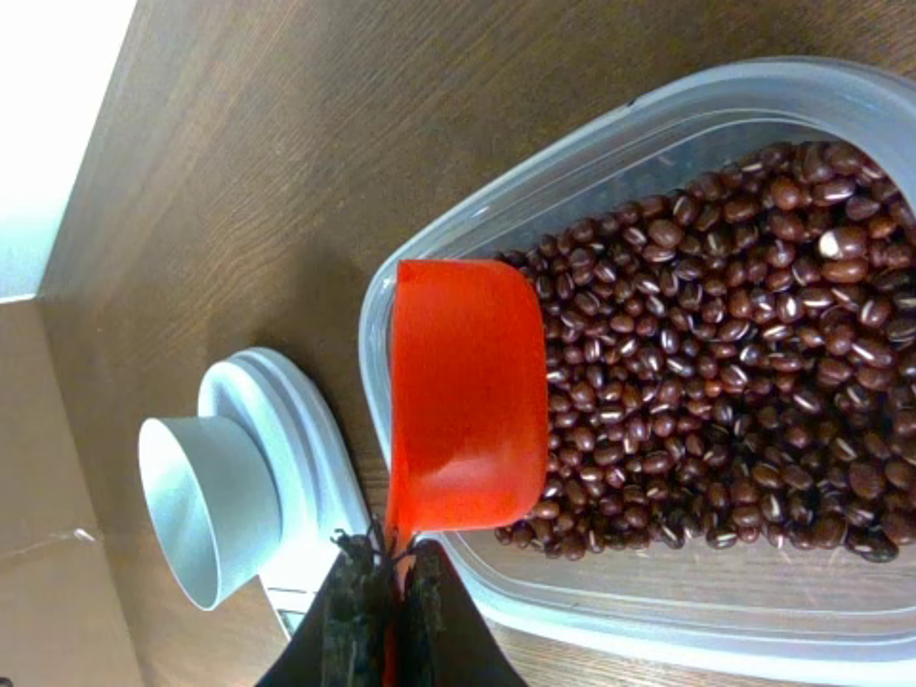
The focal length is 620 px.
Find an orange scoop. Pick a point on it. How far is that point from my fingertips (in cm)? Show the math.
Where the fingertips would meet: at (403, 569), depth ≈ 9.5 cm
Orange scoop: at (468, 317), depth ≈ 11.0 cm
Forward = object depth − fingertip depth = 11.0 − 9.5 = 1.5 cm
Right of the fingertips ≈ 1.1 cm
Down from the fingertips ≈ -3.9 cm
Distance = √(forward² + right² + down²) = √(1.5² + 1.1² + (-3.9)²) = 4.3 cm
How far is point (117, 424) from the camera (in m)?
0.807
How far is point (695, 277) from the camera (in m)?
0.156
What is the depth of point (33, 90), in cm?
55.8
